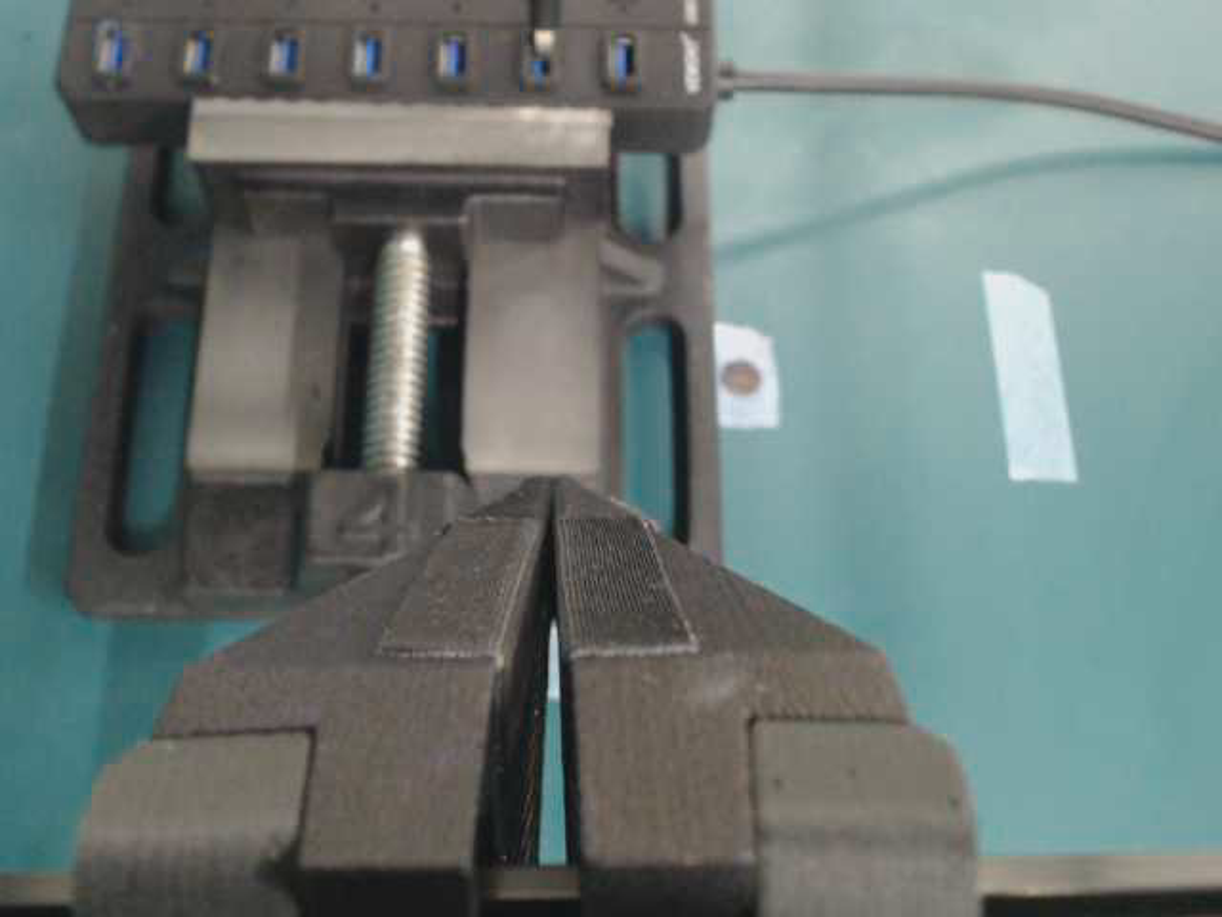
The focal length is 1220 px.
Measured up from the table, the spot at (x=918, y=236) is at 0 cm.
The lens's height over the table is 29 cm.
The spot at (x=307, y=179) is 5 cm above the table.
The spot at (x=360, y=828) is 23 cm above the table.
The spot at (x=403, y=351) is 4 cm above the table.
